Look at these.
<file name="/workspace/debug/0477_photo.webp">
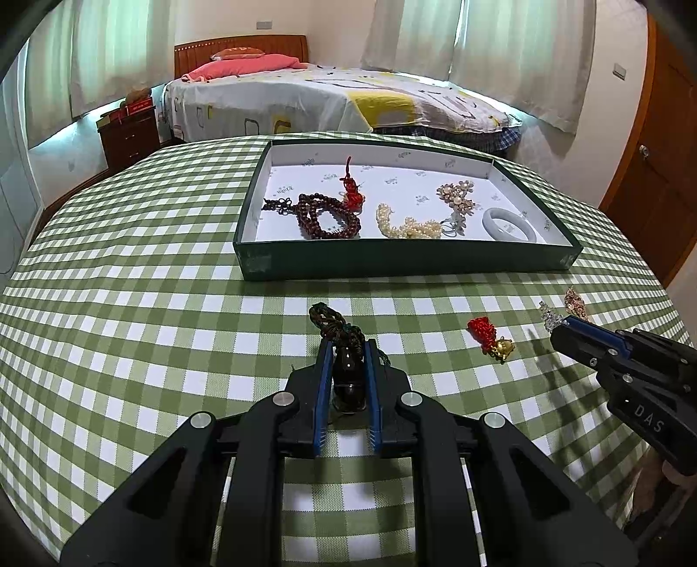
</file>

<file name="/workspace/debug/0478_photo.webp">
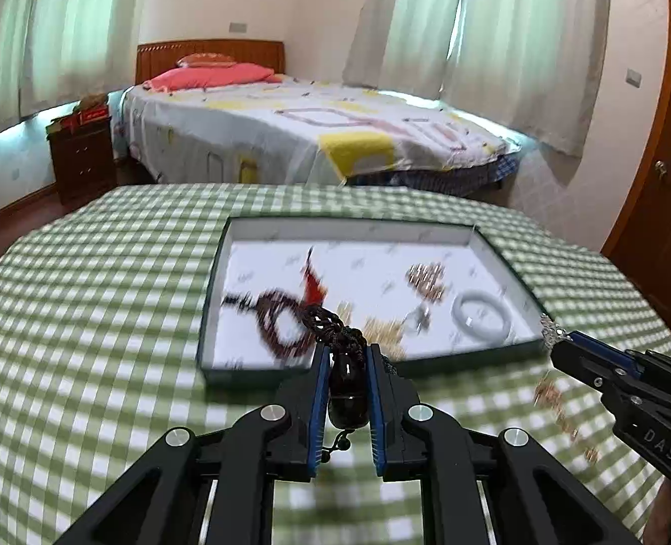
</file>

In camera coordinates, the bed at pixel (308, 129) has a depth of 23 inches.
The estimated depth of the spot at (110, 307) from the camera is 10 inches.
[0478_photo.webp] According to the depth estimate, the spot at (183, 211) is 16 inches from the camera.
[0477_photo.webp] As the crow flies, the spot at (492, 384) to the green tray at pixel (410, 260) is 4 inches.
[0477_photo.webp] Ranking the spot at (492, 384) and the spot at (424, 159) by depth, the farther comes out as the spot at (424, 159).
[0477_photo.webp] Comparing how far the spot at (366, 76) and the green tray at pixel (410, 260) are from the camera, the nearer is the green tray at pixel (410, 260).
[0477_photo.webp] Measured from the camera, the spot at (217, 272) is 7 inches away.
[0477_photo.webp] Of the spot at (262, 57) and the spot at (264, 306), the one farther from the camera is the spot at (262, 57).
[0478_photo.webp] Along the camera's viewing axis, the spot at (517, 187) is 60 inches out.
